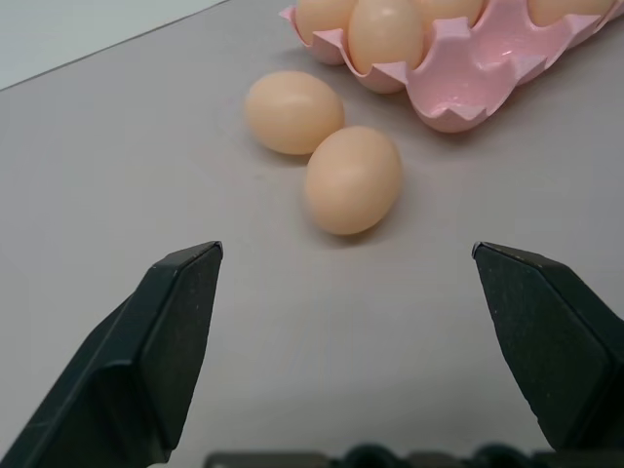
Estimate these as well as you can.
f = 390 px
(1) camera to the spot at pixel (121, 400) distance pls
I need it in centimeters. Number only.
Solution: 6.0
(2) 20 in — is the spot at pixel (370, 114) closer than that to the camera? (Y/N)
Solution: Y
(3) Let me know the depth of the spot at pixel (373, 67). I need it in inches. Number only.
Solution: 7.2
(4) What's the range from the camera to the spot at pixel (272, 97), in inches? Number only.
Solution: 6.9
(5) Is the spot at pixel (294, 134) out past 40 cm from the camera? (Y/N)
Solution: N
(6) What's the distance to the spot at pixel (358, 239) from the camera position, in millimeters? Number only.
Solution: 162
